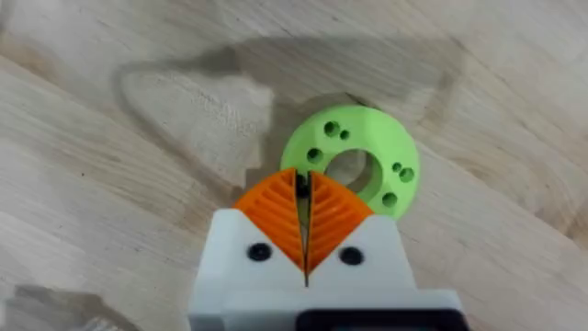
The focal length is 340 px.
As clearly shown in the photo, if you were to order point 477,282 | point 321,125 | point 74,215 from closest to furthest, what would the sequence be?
point 321,125, point 74,215, point 477,282

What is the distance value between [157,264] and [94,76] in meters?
0.129

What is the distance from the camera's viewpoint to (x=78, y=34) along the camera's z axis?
0.641 feet

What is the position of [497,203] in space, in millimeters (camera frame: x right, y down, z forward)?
(144, 31, 242)

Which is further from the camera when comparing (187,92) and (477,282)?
(477,282)

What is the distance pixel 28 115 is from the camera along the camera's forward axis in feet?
0.667

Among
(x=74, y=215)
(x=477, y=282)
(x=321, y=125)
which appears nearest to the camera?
(x=321, y=125)

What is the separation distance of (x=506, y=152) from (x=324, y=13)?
157 mm

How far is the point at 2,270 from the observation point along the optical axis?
0.738ft

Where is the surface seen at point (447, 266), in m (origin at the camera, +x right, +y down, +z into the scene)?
(0.112, 0.079, 0.251)

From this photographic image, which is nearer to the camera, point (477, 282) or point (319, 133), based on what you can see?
point (319, 133)

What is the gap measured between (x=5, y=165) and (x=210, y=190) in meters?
0.127

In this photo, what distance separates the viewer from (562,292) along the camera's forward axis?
0.265 metres

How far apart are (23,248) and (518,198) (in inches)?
13.52

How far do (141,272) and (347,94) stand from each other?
18.6cm

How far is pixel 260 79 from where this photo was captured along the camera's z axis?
20.9cm

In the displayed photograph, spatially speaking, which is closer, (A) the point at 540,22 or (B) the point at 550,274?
(A) the point at 540,22

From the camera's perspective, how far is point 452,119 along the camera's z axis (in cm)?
22.5

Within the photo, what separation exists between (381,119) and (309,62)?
5.8cm

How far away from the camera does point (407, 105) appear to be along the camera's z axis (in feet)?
0.723

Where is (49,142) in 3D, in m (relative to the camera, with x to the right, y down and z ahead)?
(-0.154, -0.011, 0.208)

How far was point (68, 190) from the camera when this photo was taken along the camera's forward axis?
0.216 meters

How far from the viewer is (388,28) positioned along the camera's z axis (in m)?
0.208
